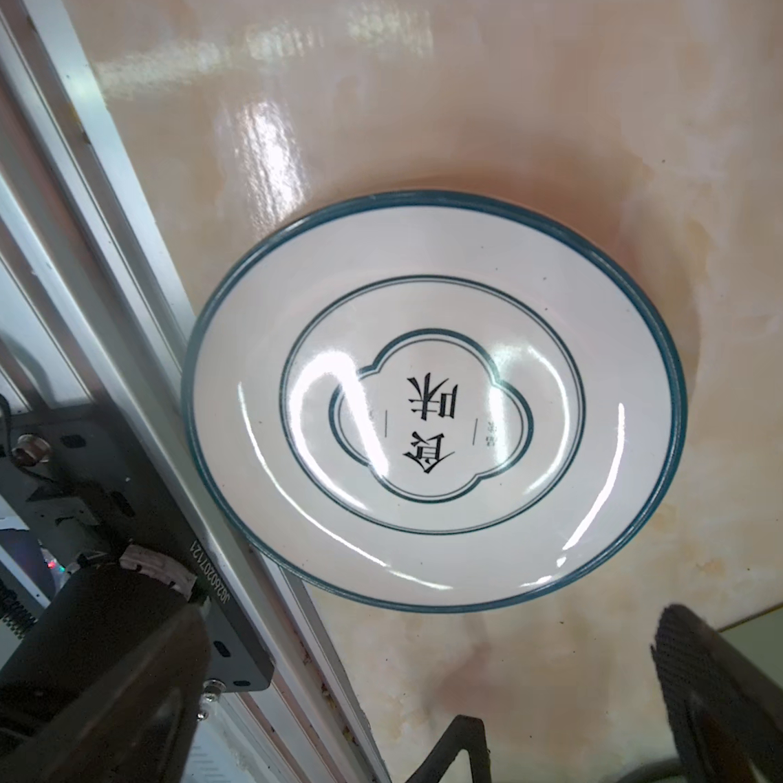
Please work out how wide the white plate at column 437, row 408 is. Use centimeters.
17.3
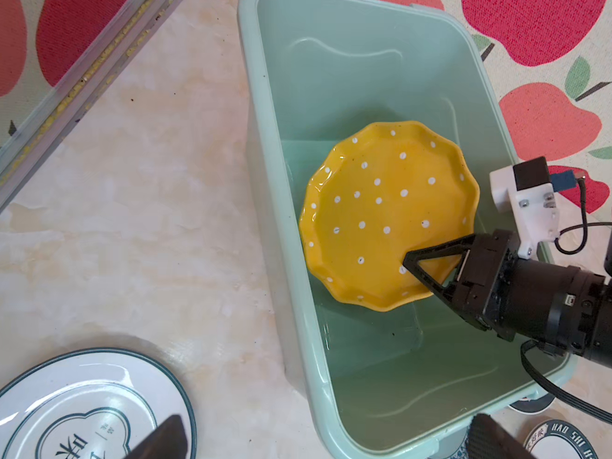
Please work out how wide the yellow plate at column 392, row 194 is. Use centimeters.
14.9
